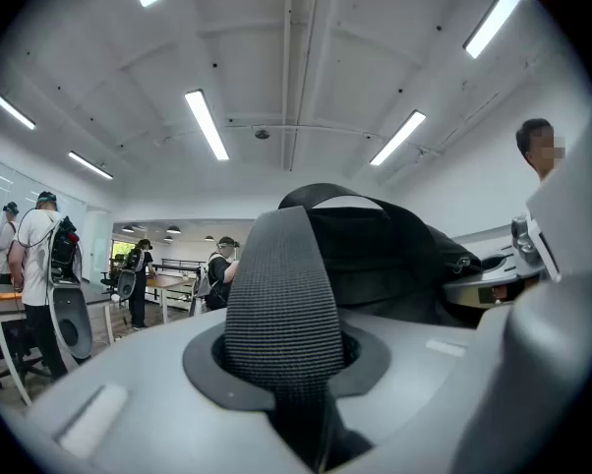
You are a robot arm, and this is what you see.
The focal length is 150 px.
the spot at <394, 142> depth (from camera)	6.2 feet
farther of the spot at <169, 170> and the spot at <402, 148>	the spot at <169, 170>
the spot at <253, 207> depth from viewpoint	11.1 feet
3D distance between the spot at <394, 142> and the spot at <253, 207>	10.2 feet
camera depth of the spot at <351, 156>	10.8 feet
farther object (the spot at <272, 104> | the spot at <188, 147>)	the spot at <188, 147>
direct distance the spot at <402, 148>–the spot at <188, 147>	16.4 feet
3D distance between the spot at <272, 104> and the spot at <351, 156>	7.2 feet
